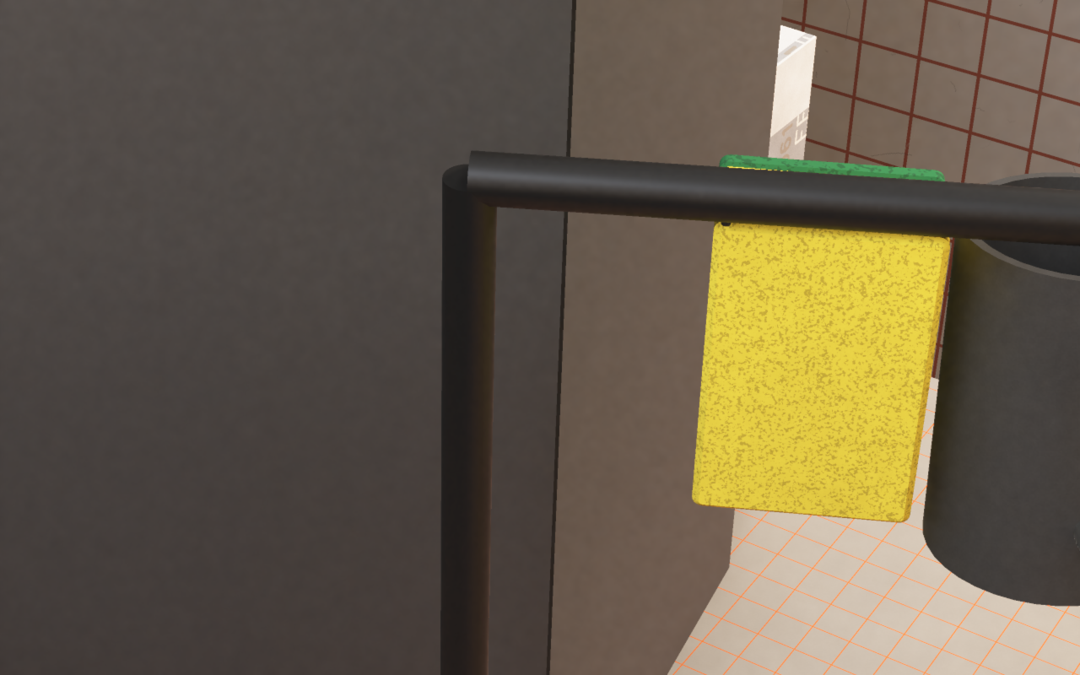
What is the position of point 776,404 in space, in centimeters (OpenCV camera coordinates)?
(6.7, 1.9, 65.3)

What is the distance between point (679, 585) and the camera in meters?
1.094

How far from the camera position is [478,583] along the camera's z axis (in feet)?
2.281

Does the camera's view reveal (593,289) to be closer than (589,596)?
Yes

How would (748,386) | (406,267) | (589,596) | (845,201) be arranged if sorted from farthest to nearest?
(589,596) → (406,267) → (748,386) → (845,201)

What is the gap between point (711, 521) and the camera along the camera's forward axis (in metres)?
1.123

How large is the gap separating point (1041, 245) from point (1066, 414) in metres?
0.071

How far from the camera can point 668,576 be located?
3.509 ft

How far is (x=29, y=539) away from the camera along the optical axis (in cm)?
81.3

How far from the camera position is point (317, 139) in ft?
2.466

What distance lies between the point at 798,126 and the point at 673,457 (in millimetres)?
321

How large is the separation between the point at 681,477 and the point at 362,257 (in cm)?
30.6

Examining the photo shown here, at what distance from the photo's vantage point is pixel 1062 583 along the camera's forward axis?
0.672 meters

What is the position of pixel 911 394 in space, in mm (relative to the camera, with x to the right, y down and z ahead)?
(105, 16, 647)

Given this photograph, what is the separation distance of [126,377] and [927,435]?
0.616 m

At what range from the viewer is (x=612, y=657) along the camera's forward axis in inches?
39.81

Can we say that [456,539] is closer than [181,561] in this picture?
Yes
